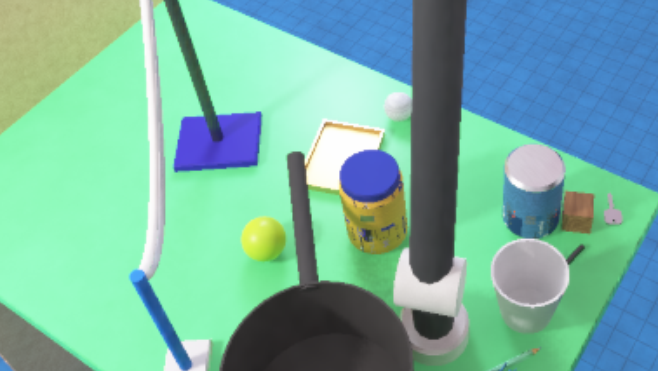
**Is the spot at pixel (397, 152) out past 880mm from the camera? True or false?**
True

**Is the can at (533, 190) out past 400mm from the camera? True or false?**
True

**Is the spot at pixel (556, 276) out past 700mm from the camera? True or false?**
True

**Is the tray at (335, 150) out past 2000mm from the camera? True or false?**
False

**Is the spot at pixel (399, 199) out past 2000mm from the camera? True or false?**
False

